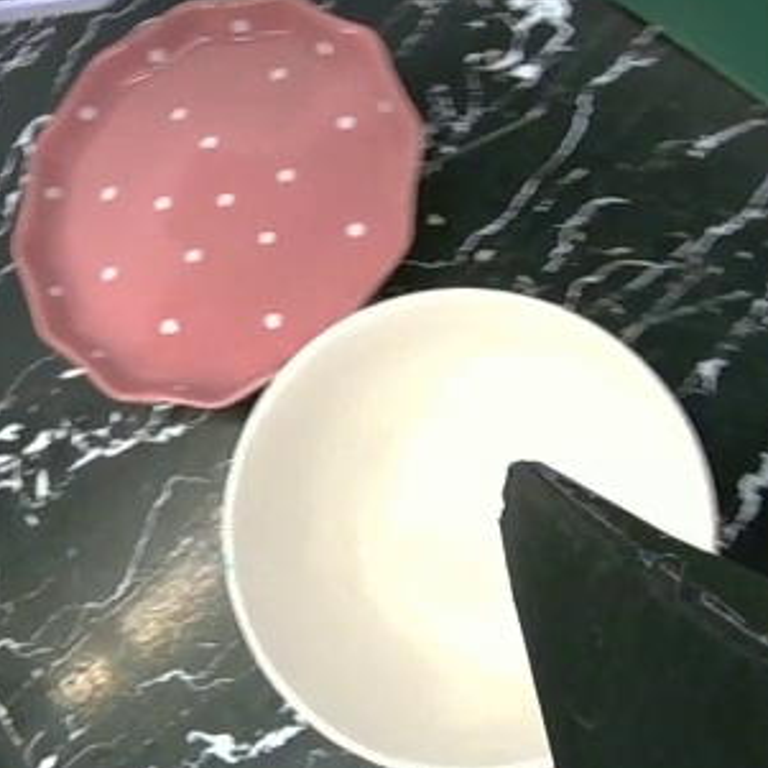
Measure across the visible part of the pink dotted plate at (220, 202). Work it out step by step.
Real size: about 19.6 cm
Edge pixels: (40, 333), (385, 55)
Apparent size = sqrt((385 - 40)^2 + (333 - 55)^2) = 443 px
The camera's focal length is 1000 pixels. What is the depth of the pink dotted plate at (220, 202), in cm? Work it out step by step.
Depth = focal length * real size / apparent size = 1000 * 19.6 / 443 = 44.2 cm
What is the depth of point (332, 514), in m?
0.371
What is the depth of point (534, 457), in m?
0.360
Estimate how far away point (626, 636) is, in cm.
10.0
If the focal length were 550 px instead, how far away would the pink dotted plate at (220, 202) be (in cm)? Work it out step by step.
Depth = focal length * real size / apparent size = 550 * 19.6 / 443 = 24.3 cm
